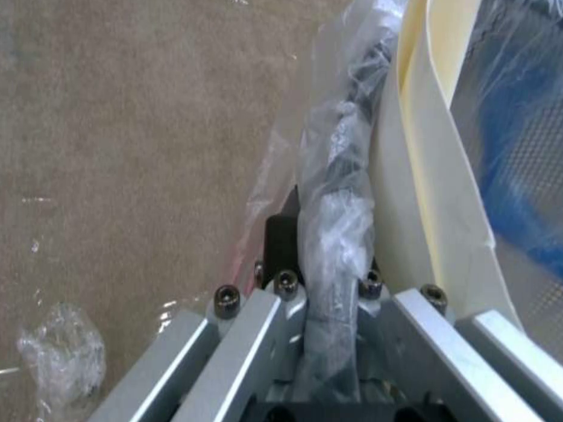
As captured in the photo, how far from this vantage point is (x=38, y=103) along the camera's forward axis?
1.563 feet

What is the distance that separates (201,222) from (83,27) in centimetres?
37.4

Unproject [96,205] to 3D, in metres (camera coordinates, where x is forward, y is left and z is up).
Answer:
(0.456, 0.287, 0.006)

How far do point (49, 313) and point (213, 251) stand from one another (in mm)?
227

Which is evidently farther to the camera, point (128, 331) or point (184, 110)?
point (184, 110)

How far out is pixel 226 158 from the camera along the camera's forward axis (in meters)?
0.58

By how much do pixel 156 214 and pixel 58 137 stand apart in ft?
0.58

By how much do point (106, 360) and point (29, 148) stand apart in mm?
274

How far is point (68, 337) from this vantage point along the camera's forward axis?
0.35 m

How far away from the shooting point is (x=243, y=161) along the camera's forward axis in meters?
0.59

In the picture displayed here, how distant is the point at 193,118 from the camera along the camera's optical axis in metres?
0.58

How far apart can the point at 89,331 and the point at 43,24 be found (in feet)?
1.47

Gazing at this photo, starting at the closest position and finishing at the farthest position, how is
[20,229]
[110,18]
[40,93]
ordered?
1. [20,229]
2. [40,93]
3. [110,18]

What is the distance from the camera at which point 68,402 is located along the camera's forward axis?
339mm

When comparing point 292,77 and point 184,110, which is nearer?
point 184,110

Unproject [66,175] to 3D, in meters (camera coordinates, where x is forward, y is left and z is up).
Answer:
(0.454, 0.334, 0.042)

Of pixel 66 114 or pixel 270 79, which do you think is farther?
pixel 270 79

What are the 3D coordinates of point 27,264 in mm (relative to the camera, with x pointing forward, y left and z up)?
(396, 344, -54)

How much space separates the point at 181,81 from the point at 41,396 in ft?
1.49

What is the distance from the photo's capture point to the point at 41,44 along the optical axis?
1.695ft

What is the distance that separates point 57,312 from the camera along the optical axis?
364 millimetres

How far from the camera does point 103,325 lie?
0.41 meters

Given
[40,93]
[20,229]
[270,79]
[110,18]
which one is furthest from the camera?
[270,79]
